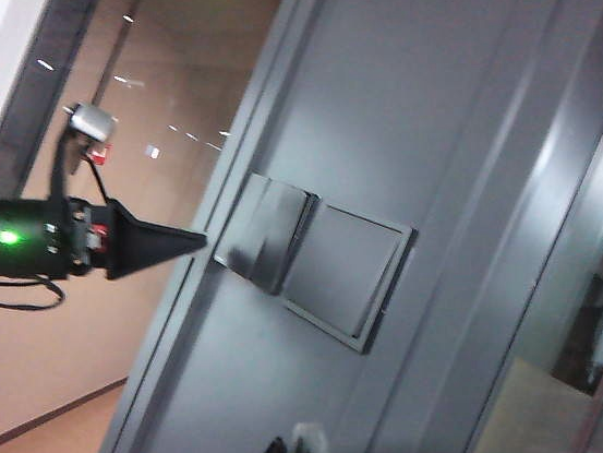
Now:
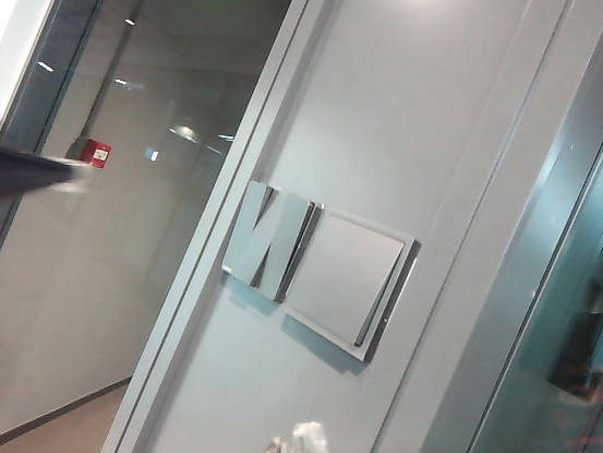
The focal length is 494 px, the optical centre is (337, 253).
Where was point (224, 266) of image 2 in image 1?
[220, 259]
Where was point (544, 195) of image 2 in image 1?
[543, 183]
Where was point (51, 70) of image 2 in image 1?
[50, 68]
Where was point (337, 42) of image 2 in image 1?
[334, 32]
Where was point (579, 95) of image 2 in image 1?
[578, 81]
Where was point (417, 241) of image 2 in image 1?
[415, 230]
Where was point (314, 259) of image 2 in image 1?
[311, 251]
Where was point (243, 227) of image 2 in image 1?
[240, 220]
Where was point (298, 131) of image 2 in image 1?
[295, 123]
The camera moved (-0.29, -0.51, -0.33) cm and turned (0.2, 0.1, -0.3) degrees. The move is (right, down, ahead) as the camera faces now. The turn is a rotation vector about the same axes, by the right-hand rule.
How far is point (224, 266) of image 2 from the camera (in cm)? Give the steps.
In image 1: (220, 259)
Lens distortion: small
Without the rotation = (220, 259) rotated by (-0.2, -0.1, 0.3) degrees = (219, 260)
Disparity in y = 260 - 266 = -6 px, too small to triangulate
Depth ~ 45.3 cm
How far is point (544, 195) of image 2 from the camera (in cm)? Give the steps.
In image 1: (543, 183)
Lens distortion: small
Without the rotation = (543, 183) rotated by (-0.2, -0.1, 0.3) degrees = (542, 186)
Disparity in y = 186 - 195 = -9 px, too small to triangulate
Depth ~ 30.1 cm
